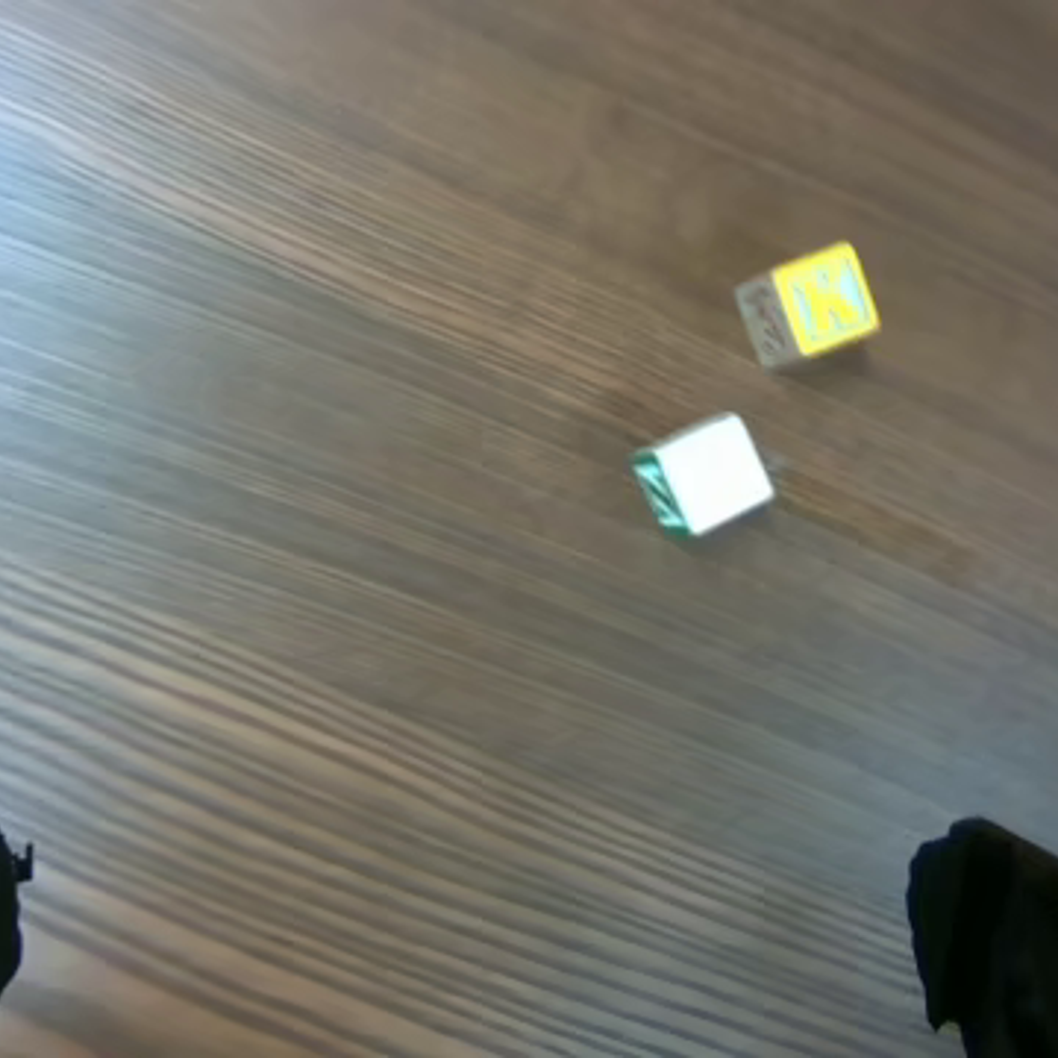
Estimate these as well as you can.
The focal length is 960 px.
Which vertical edge of the picture, left or right, is nearest to the yellow cube seen at x=806, y=304?
Answer: Right.
Rotating the picture 90 degrees counterclockwise, which would sit farther left, the yellow cube seen at x=806, y=304 or the baseball cube seen at x=700, y=471?
Answer: The yellow cube.
Would the yellow cube seen at x=806, y=304 be in the half of this photo touching the neighbouring image if the neighbour went on the left?
Answer: No.
